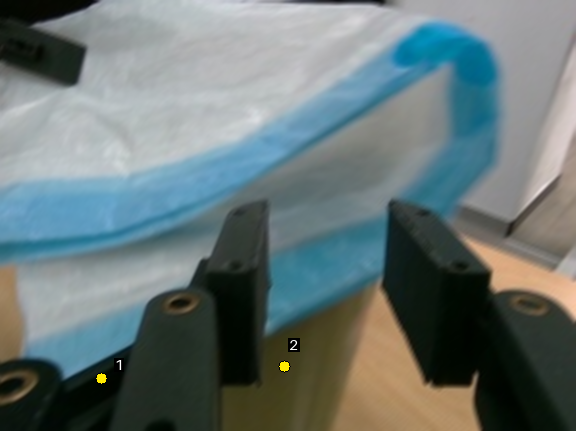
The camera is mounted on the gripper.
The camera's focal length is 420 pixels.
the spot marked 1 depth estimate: 6.1 cm
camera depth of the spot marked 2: 21.8 cm
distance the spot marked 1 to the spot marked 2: 16.8 cm
